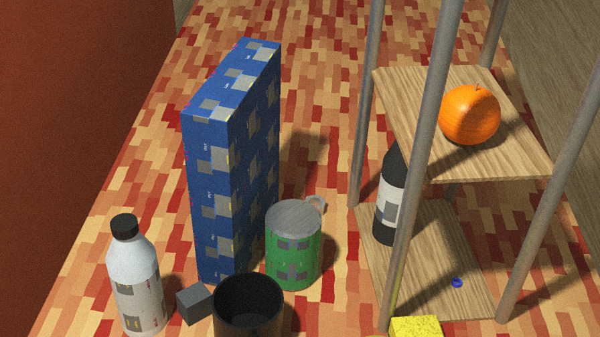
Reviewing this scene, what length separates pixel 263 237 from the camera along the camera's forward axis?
35.08 inches

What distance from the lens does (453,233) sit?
0.904m

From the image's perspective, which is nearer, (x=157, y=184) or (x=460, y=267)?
(x=460, y=267)

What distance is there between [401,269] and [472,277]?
198mm

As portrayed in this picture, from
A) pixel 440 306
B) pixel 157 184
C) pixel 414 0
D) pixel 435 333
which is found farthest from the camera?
pixel 414 0

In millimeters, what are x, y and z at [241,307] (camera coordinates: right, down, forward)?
(-76, 180, 768)

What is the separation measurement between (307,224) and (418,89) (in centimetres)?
22.2

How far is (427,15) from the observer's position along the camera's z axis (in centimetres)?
150.9

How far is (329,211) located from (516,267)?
312mm

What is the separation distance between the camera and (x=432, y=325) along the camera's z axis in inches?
28.99

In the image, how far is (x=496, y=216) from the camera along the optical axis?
0.944m

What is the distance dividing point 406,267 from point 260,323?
227 mm

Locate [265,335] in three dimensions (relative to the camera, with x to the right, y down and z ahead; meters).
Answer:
(-0.040, 0.192, 0.682)

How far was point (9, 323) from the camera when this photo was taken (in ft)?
3.246

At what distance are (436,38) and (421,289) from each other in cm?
42.2

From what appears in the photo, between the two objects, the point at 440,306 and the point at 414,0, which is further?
the point at 414,0

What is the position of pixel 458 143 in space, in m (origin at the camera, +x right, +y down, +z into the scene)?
(0.178, -0.028, 0.666)

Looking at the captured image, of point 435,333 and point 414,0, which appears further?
point 414,0

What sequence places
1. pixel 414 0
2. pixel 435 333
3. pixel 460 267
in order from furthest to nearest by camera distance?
pixel 414 0 → pixel 460 267 → pixel 435 333

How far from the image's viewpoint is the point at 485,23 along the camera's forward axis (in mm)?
1483

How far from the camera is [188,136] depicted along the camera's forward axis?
2.157ft

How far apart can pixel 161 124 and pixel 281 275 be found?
44.7 centimetres

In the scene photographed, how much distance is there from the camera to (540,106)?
2593 mm
